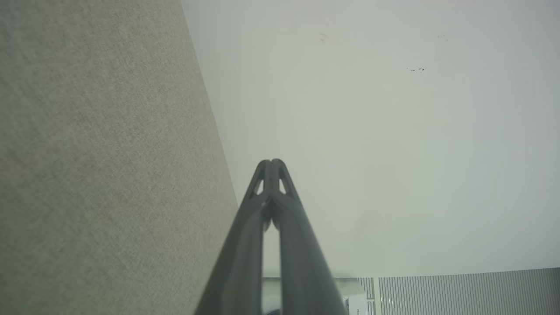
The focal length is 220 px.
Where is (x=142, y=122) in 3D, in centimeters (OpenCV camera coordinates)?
(-9.5, -2.0, 14.6)

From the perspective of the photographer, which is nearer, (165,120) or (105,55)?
(105,55)

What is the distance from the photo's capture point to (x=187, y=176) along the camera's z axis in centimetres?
19.2

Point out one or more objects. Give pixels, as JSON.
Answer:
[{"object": "wall", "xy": [372, 131]}, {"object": "ribbed panel", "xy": [463, 291]}]

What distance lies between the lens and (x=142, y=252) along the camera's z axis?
0.465 feet

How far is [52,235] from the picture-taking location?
0.308 ft

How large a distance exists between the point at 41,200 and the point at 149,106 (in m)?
0.08

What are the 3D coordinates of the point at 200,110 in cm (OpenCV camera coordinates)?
(-8.2, -4.1, 22.1)

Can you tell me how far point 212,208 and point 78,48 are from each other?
17.1 cm

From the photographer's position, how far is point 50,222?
9.3 centimetres

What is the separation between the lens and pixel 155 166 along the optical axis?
15.6 cm

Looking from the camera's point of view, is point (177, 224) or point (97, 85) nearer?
point (97, 85)

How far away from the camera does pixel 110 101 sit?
124mm

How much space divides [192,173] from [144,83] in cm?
8.4

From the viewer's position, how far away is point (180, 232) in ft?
0.58

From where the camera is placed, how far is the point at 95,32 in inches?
4.60

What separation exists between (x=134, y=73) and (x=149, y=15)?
0.06 m

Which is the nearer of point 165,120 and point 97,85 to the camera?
point 97,85
